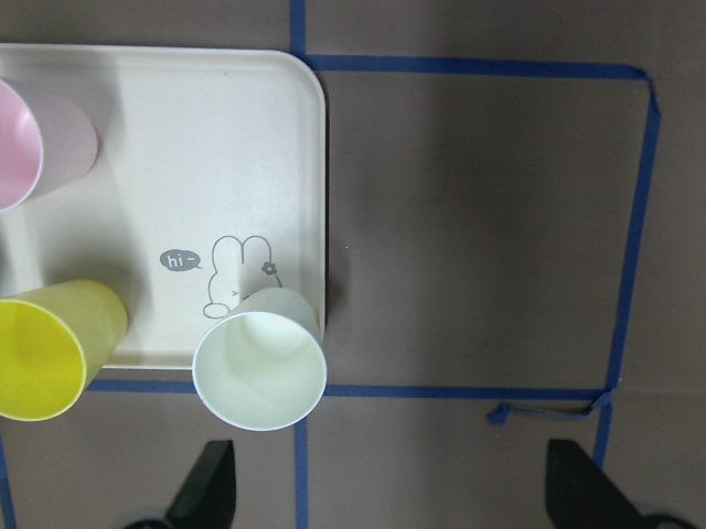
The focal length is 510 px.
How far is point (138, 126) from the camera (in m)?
0.342
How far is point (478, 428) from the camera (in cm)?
40.5
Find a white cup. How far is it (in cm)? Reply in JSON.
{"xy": [258, 371], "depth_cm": 36.1}
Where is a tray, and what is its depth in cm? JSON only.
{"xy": [196, 212], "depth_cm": 35.7}
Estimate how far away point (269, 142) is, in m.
0.345
